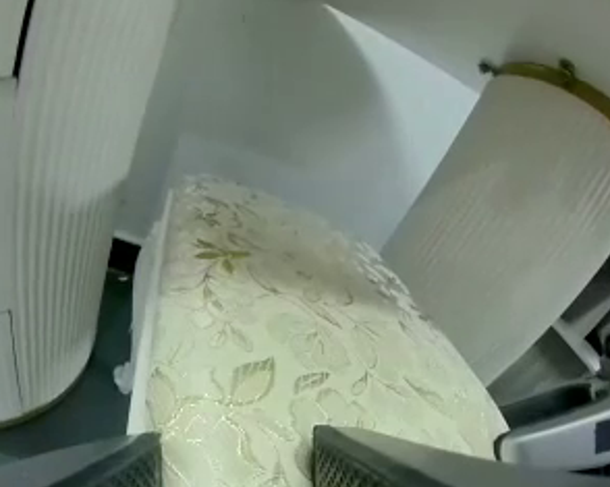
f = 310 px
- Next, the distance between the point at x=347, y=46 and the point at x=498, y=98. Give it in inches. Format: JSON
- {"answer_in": 12.2}
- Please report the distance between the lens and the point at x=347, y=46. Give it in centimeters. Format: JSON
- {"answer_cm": 58.2}
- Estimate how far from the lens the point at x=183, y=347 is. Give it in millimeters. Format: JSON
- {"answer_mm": 106}
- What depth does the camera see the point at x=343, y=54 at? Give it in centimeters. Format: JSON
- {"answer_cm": 58.8}
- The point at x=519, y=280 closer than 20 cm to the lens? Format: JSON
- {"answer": false}
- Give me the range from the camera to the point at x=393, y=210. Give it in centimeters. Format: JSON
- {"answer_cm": 79.1}
